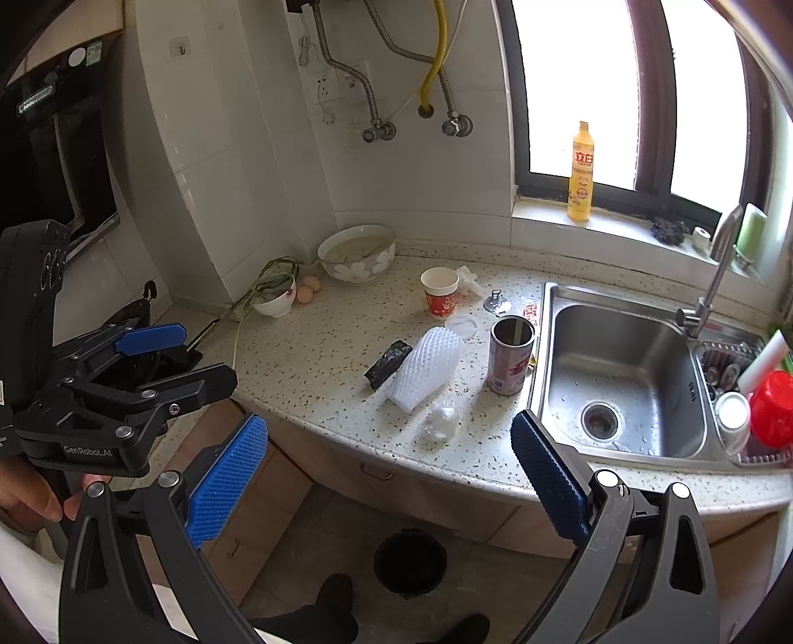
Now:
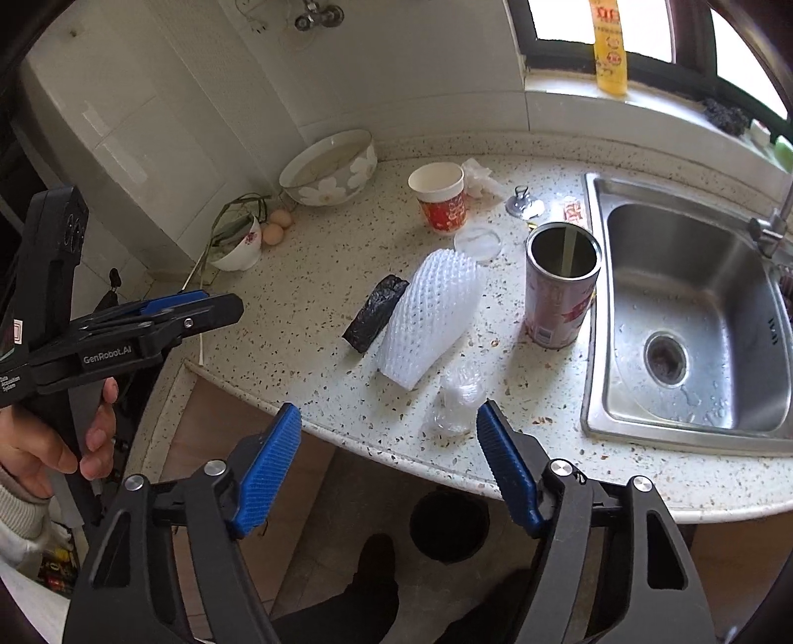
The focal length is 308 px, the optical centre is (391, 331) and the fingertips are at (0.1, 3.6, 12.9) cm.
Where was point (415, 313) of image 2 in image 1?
[419, 362]
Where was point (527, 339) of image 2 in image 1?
[487, 388]
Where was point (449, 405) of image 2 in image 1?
[435, 420]
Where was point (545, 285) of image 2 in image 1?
[499, 349]
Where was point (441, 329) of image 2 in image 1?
[433, 375]
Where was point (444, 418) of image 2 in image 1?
[432, 428]
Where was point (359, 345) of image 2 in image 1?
[374, 382]
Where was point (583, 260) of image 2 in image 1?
[525, 339]
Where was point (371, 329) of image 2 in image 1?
[385, 373]
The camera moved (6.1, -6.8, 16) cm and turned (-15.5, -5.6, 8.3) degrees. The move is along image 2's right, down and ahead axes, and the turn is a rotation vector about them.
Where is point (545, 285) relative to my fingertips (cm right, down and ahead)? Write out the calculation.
Match in image 1: (499, 349)
Lens distortion: too large to triangulate
Depth by eye ≈ 21.0 cm
Right of the camera ≈ 11.7 cm
Down from the camera ≈ -3.6 cm
From the fingertips = (right, down, depth) − fingertips = (11.7, -3.6, 21.0) − (0.1, 3.6, 12.9) = (11.6, -7.2, 8.1) cm
Between the fingers? no
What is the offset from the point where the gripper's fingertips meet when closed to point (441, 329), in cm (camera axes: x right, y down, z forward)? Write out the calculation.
Match in image 1: (433, 375)
Lens distortion: small
With the camera's turn undone = (433, 375) rotated by (15.5, 5.6, -8.3) degrees = (464, 283)
Shift in y = 283 − 329 = -46 px
Pixels from centre = 283 − 331 = -48 px
Depth = (focal length × move down − pixels from centre × move ahead) / shift = (308 × (-6.8) − (-48) × 16) / (-46) = (-2094.4 − (-768)) / (-46) = -1326.4 / (-46) = 28.8 cm
Right of the camera = (x − centre x) × depth / focal length = (441 − 391) × 28.8 / 308 = 4.7 cm
Down from the camera = (y − centre y) × depth / focal length = (329 − 331) × 28.8 / 308 = -0.2 cm
From the fingertips = (right, down, depth) − fingertips = (4.7, -0.2, 28.8) − (0.1, 3.6, 12.9) = (4.6, -3.8, 15.9) cm
Between the fingers? no
